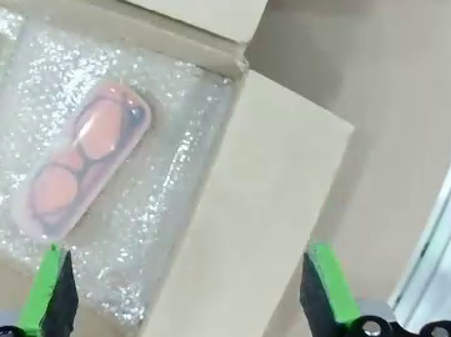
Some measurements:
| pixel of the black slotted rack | not visible |
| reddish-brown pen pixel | not found |
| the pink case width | 5 centimeters |
